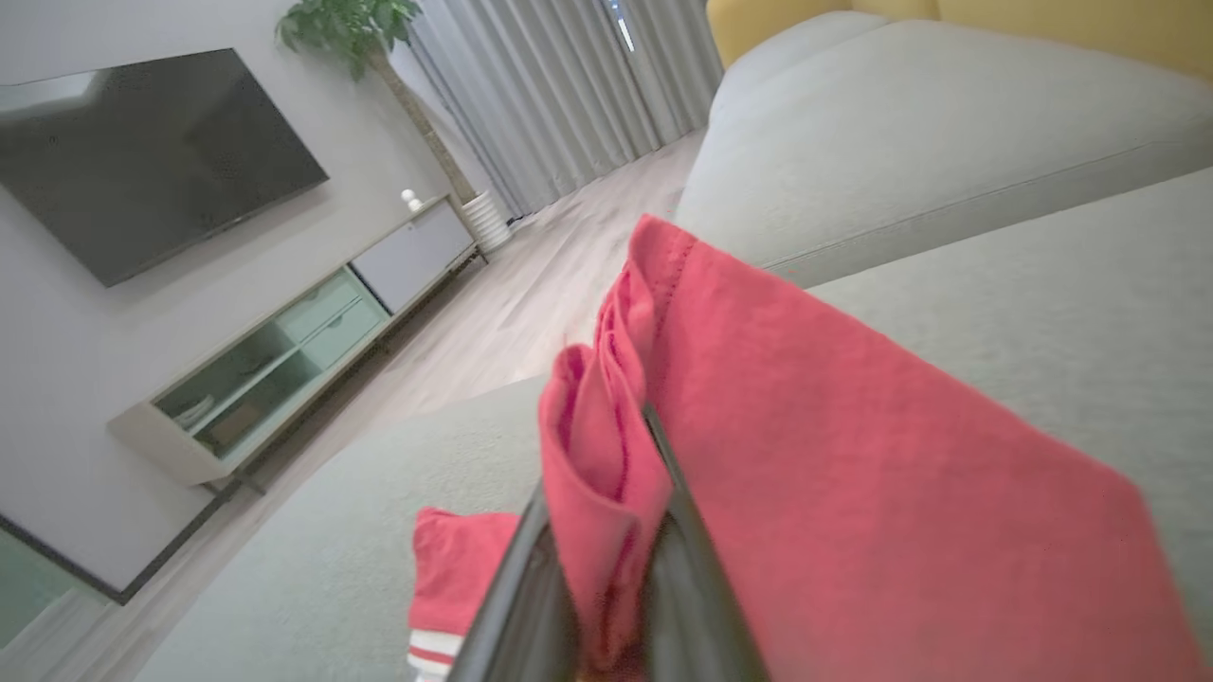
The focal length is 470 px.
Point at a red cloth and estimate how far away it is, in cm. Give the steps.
Position in the image: (461, 543)
Edges: (458, 634), (466, 516)
Apparent size = sqrt((466 - 458)^2 + (634 - 516)^2) = 118 px
Real size: about 5.1 cm
Distance = focal length * real size / apparent size = 470 * 5.1 / 118 = 20.3 cm
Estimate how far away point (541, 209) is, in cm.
386.8
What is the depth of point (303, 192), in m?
2.347
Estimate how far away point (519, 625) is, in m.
0.058
